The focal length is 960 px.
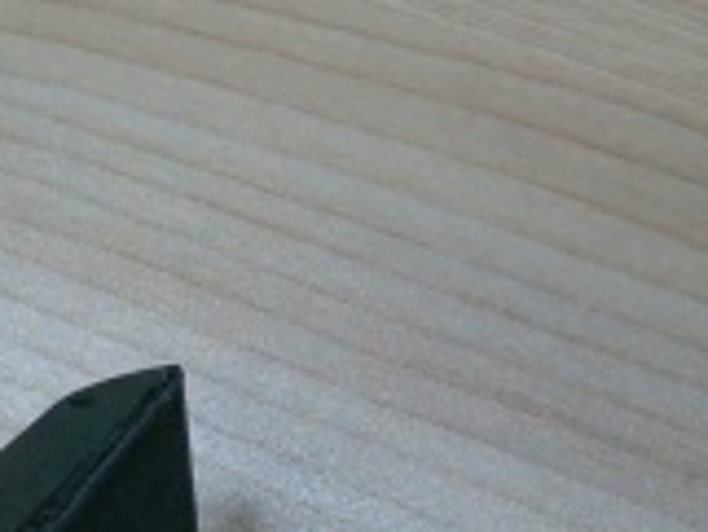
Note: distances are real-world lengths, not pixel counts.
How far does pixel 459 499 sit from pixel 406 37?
0.235 feet

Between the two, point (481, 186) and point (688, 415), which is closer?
point (688, 415)

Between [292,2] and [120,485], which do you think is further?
[292,2]

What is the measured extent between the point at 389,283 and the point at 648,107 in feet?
0.149

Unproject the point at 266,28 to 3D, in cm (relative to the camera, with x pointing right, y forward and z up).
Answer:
(-1.2, 14.8, 3.5)

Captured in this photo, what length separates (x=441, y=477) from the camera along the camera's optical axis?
106 mm

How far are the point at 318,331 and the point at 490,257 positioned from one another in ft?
0.077

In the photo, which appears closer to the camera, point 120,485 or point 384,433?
point 120,485

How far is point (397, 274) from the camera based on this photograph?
12.1 cm

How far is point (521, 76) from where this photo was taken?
0.451 feet

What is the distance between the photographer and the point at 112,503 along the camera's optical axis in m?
0.074

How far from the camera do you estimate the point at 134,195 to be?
0.437 feet

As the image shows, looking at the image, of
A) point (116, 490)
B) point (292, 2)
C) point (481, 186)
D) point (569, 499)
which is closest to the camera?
point (116, 490)

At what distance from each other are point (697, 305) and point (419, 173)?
0.041 metres

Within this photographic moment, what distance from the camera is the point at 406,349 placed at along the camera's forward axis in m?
0.115

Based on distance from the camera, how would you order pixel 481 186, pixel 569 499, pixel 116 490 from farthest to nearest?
pixel 481 186
pixel 569 499
pixel 116 490

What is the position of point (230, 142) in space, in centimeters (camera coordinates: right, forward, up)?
(-1.6, 13.6, 1.6)

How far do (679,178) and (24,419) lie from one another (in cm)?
8.7

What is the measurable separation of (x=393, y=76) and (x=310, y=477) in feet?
0.201

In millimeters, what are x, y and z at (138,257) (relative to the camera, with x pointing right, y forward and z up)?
(-27, 127, 1)

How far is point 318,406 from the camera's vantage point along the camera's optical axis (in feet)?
0.369

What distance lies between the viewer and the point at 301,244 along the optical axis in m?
0.126

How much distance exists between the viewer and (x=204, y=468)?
11.0cm
